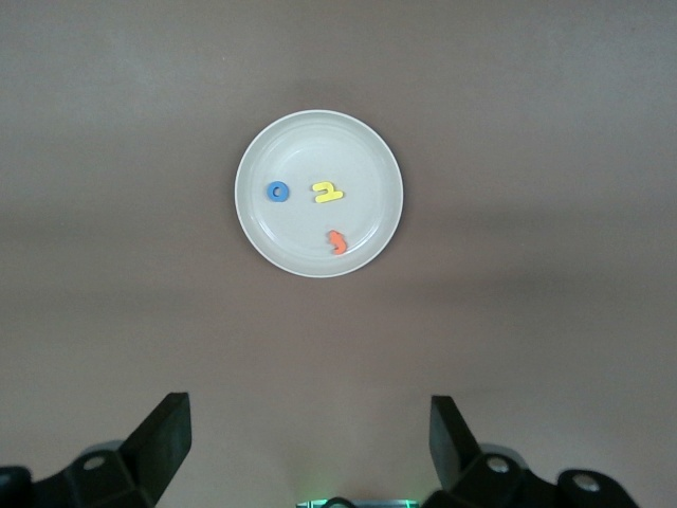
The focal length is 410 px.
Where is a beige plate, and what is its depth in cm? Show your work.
Pixel: (318, 143)
Endpoints: (234, 194), (403, 194)
Span in pixels = 403 − 234 = 169 px
True span ≈ 20.0 cm
Distance from the camera = focal length × true span / span in pixels = 410 × 20.0 / 169 = 48.5 cm
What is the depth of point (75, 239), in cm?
52.5
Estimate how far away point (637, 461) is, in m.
0.629
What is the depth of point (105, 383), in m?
0.589
